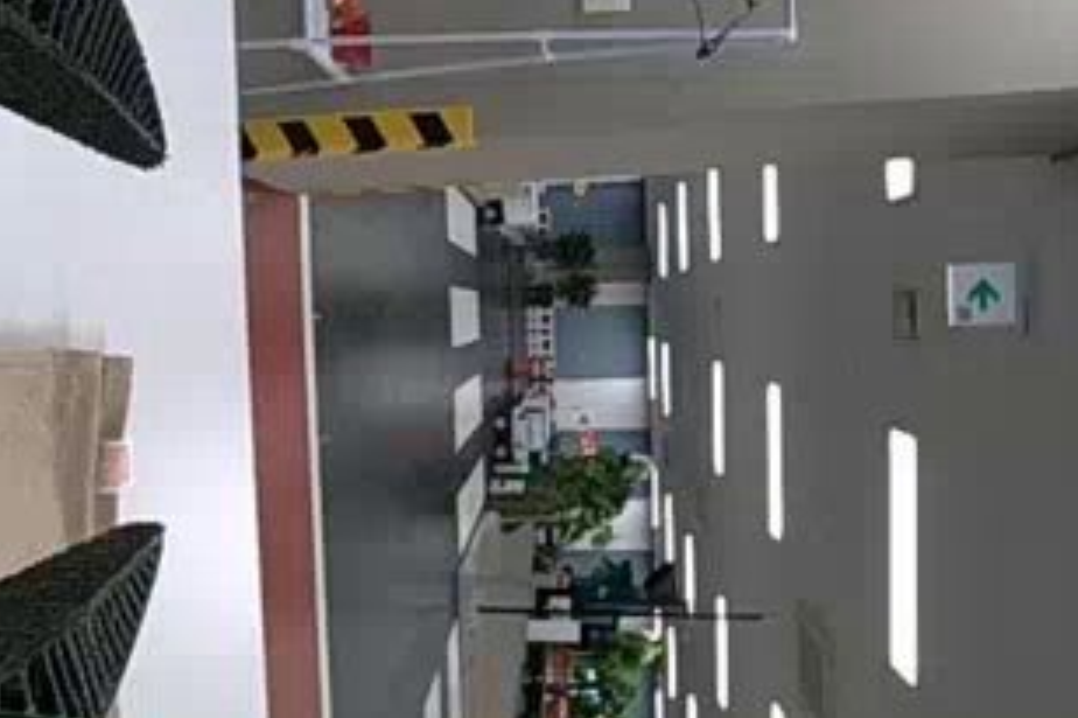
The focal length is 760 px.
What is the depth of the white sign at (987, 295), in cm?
257.9
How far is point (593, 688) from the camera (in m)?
11.350
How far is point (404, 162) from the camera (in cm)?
234.8
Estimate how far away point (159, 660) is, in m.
0.451
